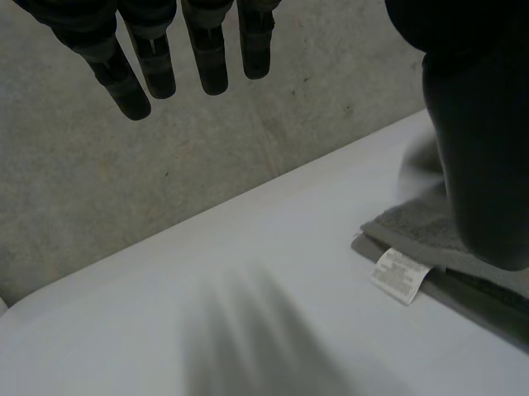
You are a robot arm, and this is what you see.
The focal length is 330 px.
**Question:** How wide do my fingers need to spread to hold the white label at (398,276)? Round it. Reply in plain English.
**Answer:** The width across the white label at (398,276) works out to 4 centimetres.

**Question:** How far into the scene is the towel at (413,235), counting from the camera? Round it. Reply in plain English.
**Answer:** The picture puts the towel at (413,235) at a depth of 29 centimetres.

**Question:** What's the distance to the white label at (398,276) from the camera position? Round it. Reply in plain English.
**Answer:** The distance from the camera to the white label at (398,276) is 27 centimetres.

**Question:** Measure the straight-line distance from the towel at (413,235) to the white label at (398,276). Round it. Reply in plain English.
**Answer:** As the crow flies, the towel at (413,235) to the white label at (398,276) is 4 centimetres.

